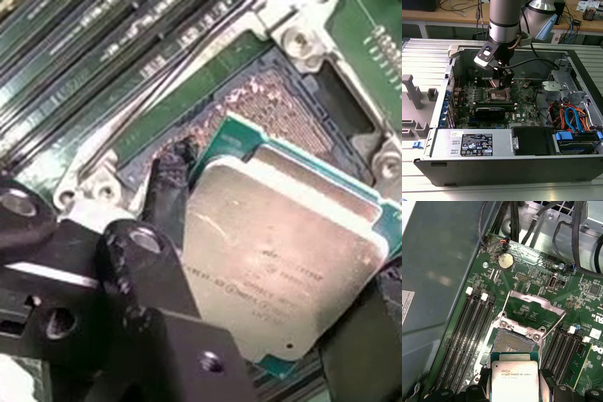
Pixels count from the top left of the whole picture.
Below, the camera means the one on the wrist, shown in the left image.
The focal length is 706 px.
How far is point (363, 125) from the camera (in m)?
0.21
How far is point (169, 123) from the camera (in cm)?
20.2
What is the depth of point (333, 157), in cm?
20.8
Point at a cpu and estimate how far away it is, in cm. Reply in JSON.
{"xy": [278, 251], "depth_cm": 14.3}
